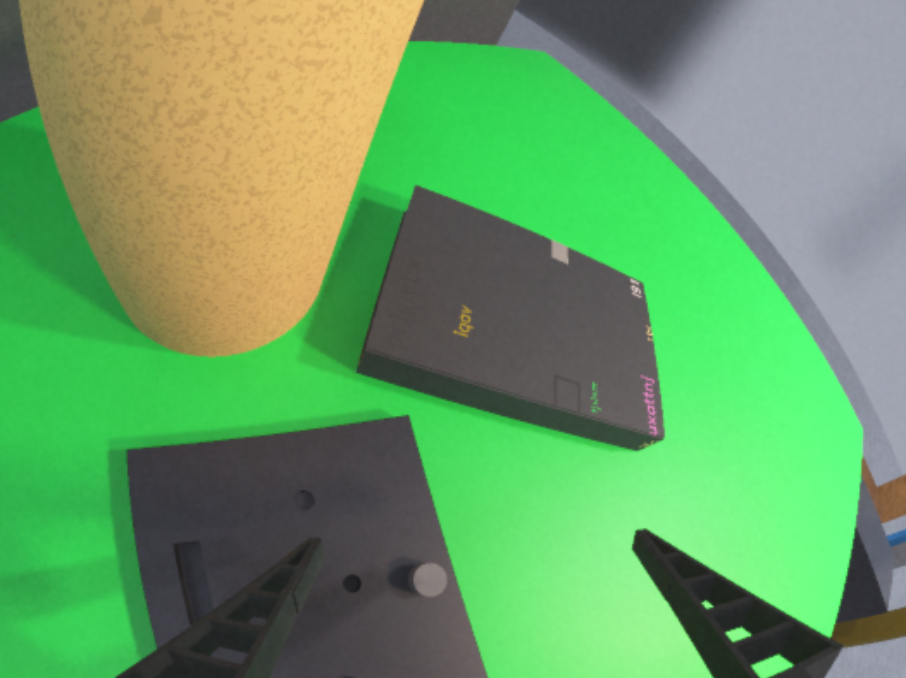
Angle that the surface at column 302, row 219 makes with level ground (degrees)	88 deg
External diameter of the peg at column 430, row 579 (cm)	1.4 centimeters
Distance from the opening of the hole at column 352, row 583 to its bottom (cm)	0.9 centimeters
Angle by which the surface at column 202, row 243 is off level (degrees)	88 deg
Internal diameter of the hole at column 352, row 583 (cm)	0.7 centimeters
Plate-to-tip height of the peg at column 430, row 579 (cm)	0.8 centimeters
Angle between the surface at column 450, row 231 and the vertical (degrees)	90 deg
